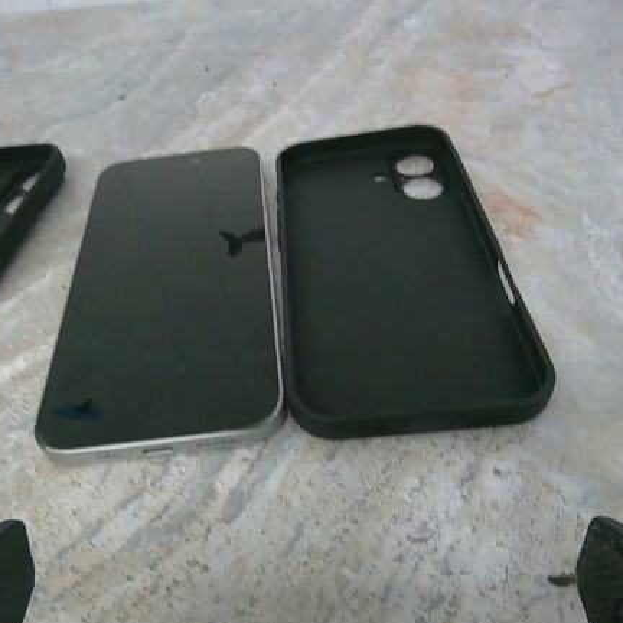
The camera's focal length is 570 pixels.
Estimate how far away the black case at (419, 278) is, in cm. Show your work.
Physical span ~ 7.6 cm
Edge pixels: (282, 292), (508, 270)
Span in the image = sqrt((508 - 282)**2 + (292 - 270)**2) = 227 px
Distance = focal length * physical span / span in the image = 570 * 7.6 / 227 = 19.1 cm
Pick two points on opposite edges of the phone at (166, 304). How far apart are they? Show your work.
Physical span ~ 6.9 cm
Edge pixels: (64, 313), (274, 296)
Span in the image = sqrt((274 - 64)**2 + (313 - 296)**2) = 211 px
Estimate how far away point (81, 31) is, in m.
0.406
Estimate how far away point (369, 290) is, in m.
0.191
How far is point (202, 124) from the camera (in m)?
0.288
